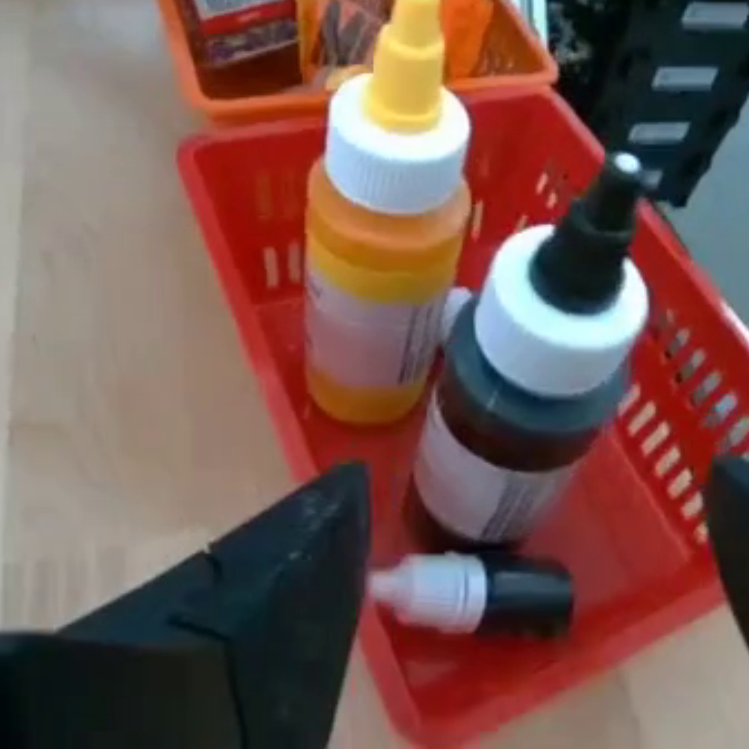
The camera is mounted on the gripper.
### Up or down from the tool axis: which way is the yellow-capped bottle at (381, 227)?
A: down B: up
B

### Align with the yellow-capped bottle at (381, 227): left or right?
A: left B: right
A

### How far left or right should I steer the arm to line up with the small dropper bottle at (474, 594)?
0.9 centimeters left

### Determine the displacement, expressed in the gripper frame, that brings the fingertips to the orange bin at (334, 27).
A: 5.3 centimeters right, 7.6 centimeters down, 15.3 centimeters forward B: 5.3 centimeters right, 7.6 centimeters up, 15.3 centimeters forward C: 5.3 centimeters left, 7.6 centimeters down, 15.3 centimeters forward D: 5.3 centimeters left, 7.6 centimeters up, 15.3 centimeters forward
D

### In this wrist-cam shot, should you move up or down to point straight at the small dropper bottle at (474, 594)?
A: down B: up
A

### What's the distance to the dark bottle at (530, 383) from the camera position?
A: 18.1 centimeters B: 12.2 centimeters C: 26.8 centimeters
B

